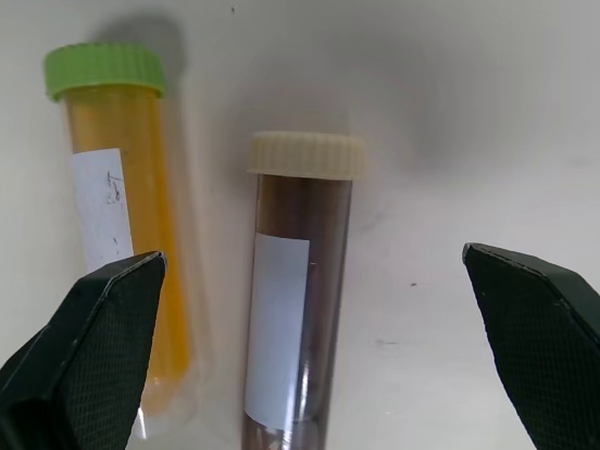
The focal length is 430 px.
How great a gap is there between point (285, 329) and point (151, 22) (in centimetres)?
11.0

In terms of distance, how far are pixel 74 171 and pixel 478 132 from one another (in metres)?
0.125

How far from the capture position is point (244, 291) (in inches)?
5.82

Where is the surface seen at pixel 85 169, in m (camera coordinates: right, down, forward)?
(-0.063, -0.016, 0.121)

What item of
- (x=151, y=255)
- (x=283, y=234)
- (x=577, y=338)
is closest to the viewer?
(x=577, y=338)

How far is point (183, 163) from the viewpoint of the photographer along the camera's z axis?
0.143 m

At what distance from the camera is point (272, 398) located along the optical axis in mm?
132

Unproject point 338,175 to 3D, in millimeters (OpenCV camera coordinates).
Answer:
(11, -14, 120)

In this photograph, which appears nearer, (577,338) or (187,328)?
(577,338)

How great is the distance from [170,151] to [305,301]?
0.068 metres

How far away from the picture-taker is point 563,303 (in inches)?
2.77

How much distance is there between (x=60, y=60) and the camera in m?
0.117

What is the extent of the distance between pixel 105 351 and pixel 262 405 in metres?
0.078

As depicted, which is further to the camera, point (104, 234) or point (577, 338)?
point (104, 234)

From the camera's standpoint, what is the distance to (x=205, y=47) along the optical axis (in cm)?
13.9

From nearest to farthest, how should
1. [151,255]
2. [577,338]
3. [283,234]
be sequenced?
1. [577,338]
2. [151,255]
3. [283,234]

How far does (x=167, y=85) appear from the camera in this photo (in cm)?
14.1

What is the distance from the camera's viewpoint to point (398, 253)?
140 millimetres

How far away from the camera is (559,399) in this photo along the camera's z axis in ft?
0.232

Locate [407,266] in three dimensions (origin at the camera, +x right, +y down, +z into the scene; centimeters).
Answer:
(3.4, 1.3, 14.0)

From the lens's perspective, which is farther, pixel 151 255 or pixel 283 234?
pixel 283 234

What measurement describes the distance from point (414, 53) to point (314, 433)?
124 mm

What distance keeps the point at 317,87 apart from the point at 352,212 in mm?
42
